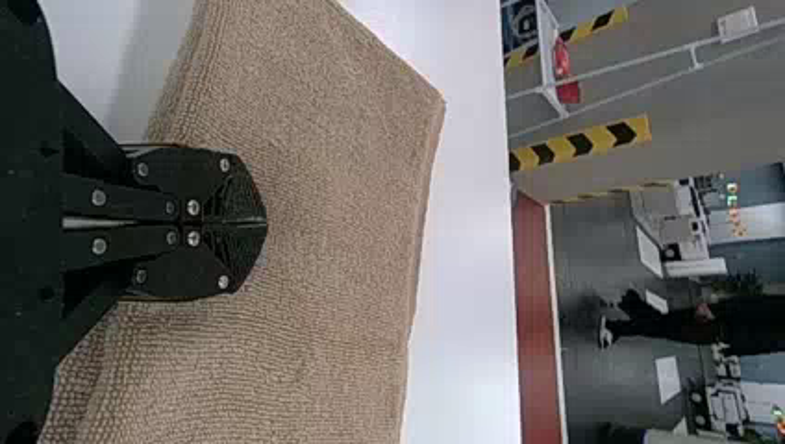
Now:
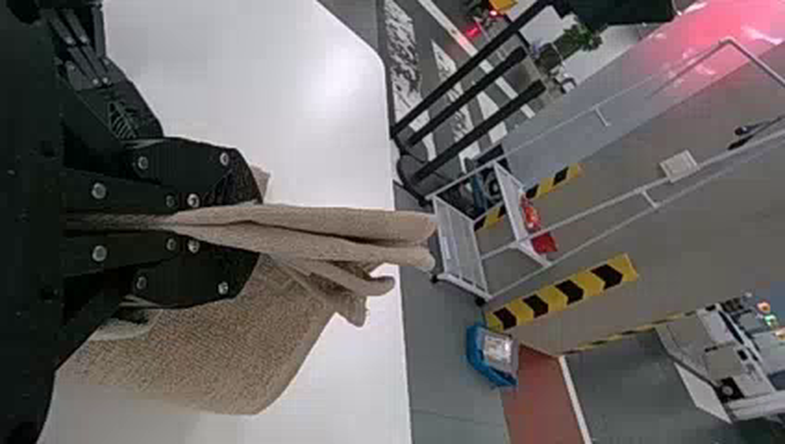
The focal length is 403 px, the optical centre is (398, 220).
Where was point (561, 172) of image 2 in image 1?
[605, 16]
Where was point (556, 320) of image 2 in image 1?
[557, 170]
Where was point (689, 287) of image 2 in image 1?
[692, 155]
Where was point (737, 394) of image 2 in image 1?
[676, 257]
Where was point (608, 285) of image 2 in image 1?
[618, 143]
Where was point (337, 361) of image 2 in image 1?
[470, 149]
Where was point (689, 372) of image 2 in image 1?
[644, 235]
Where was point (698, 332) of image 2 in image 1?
[666, 202]
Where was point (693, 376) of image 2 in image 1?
[646, 238]
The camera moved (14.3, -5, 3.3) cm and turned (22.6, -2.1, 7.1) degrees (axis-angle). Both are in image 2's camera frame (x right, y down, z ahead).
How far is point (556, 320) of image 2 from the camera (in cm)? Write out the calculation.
Same point in image 1: (557, 170)
Lens distortion: small
Without the rotation = (557, 170) rotated by (-22.6, 2.1, -7.1) degrees = (580, 311)
Disparity in x = 580 - 556 = 24 px
Pixels from centre = 580 - 398 = 182 px
Depth = (focal length * move right - pixels from centre * move ahead) / disparity = (403 * 14.3 - 182 * 3.3) / 24 = (5762.9 - 600.6) / 24 = 5162.3 / 24 = 215.1 cm
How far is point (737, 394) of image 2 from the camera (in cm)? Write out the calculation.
Same point in image 1: (676, 257)
Lens distortion: small
Without the rotation = (676, 257) rotated by (-22.6, 2.1, -7.1) degrees = (744, 393)
Disparity in x = 744 - 737 = 7 px, too small to triangulate
Depth ~ 678.0 cm
